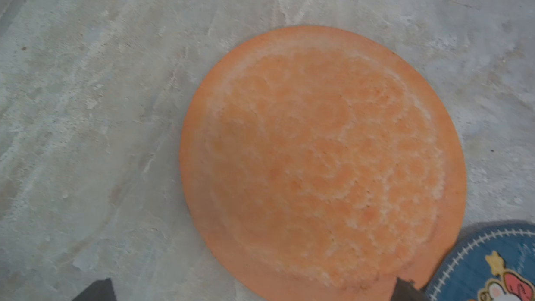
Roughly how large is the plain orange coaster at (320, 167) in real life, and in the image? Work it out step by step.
True span ≈ 20.4 cm
Edges: (199, 86), (445, 256)
Span in the image = √((445 − 199)² + (256 − 86)²) = 299 px
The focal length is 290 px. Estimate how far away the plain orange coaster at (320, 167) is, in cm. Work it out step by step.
Depth = focal length × true span / span in the image = 290 × 20.4 / 299 = 19.8 cm
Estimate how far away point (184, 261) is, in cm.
18.8
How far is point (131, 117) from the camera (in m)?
0.221
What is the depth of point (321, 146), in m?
0.209
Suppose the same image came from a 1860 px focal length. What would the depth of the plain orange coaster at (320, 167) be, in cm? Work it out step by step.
Depth = focal length × true span / span in the image = 1860 × 20.4 / 299 = 126.9 cm
